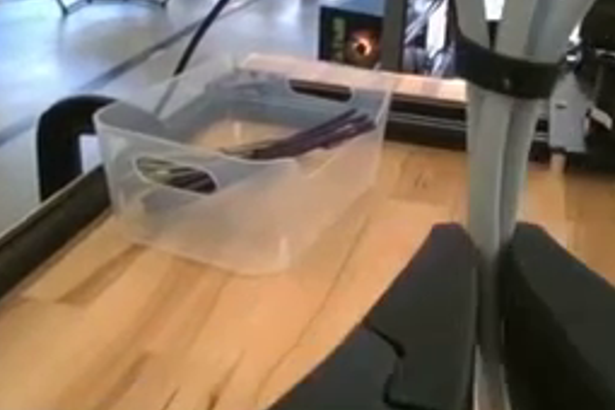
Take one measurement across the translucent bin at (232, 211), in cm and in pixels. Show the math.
Physical size ~ 18.7 cm
Edges: (100, 140), (365, 191)
Apparent size = sqrt((365 - 100)**2 + (191 - 140)**2) = 270 px
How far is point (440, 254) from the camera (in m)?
0.096
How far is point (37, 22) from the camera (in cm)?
376.2
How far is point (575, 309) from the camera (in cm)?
7.8
